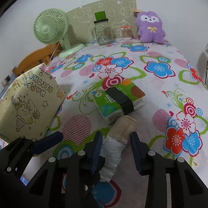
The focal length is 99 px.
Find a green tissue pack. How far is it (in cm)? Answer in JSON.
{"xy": [120, 100], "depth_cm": 14.2}
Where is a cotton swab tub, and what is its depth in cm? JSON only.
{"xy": [126, 33], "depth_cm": 39.7}
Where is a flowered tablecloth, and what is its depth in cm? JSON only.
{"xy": [157, 102], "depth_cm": 15.9}
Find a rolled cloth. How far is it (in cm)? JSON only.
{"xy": [121, 134], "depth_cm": 11.9}
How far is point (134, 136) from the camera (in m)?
0.106
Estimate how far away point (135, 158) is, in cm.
8.7
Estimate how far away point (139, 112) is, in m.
0.154
